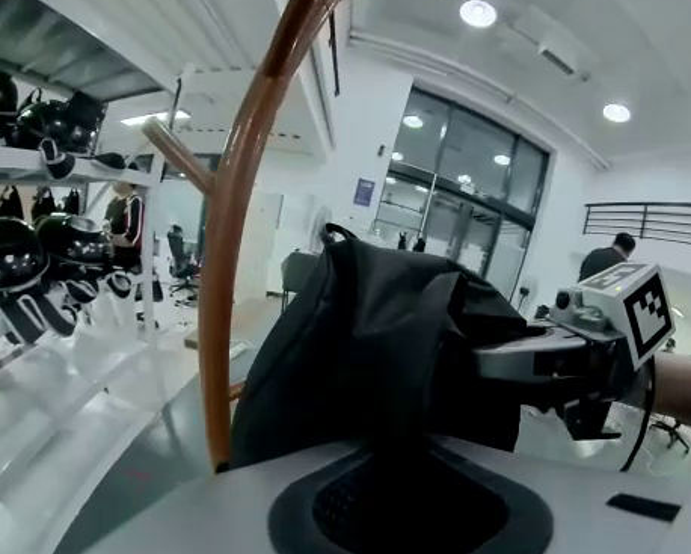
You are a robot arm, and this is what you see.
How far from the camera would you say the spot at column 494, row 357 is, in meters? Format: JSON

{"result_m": 0.142}

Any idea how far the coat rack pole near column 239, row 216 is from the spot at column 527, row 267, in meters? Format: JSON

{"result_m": 5.438}

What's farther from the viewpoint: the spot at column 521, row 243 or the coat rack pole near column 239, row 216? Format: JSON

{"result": "spot at column 521, row 243"}

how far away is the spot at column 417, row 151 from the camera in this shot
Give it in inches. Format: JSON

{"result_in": 164.2}

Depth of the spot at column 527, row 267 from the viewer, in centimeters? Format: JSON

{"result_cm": 393.5}

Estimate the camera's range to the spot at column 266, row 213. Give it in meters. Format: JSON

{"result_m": 3.679}

